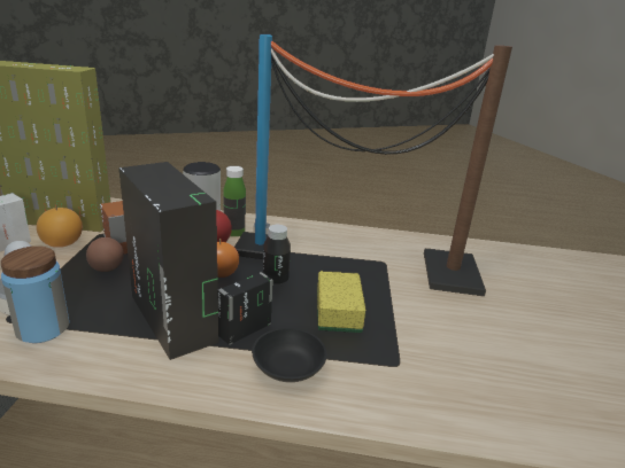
The sponge at (340, 302) is at a depth of 26.5 inches.
Of the box at (46, 137) and the spot at (177, 247), the lower depth value goes to the spot at (177, 247).
The camera sees the spot at (45, 134) at a depth of 32.1 inches.
From the box at (46, 137) to the ball at (105, 255) it is 10.4 inches.
From the lens, the spot at (476, 185) is about 29.9 inches away.
The distance between the lens and the bottle at (277, 254) is 29.6 inches.
From the lens, the ball at (105, 255) is about 29.1 inches away.
The camera's distance to the spot at (62, 455) comes out to 44.9 inches.
